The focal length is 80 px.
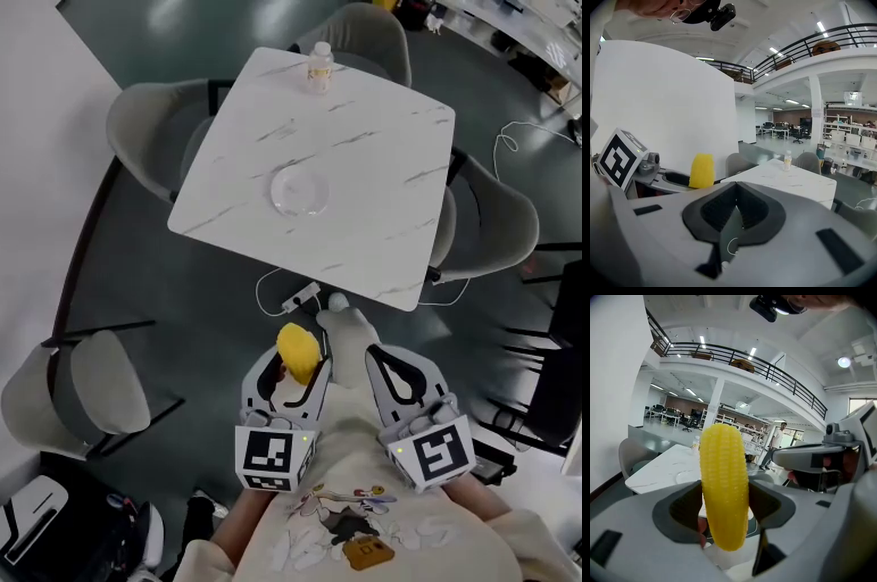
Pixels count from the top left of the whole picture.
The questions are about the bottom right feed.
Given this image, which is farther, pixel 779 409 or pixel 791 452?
pixel 779 409

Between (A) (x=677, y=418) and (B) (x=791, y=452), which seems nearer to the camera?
(B) (x=791, y=452)

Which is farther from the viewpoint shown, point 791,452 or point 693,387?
point 693,387

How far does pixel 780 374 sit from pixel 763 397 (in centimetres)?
108.5

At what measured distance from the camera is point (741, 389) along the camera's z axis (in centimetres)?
309.1

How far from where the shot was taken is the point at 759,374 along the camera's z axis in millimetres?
2616

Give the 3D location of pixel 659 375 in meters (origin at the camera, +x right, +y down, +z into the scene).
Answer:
(-3.456, -3.083, 2.565)

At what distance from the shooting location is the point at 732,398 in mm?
4488

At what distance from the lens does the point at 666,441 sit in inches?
96.85

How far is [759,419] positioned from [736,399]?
2444 millimetres

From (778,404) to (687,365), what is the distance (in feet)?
10.779

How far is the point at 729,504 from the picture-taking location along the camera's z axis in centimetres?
8.0

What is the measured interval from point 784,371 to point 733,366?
77.85 inches

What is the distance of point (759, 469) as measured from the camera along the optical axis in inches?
110.30

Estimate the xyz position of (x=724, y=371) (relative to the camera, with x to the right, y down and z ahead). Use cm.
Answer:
(-22.4, -198.0, 210.7)

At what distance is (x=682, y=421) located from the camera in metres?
5.379

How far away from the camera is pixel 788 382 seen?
253.6 centimetres
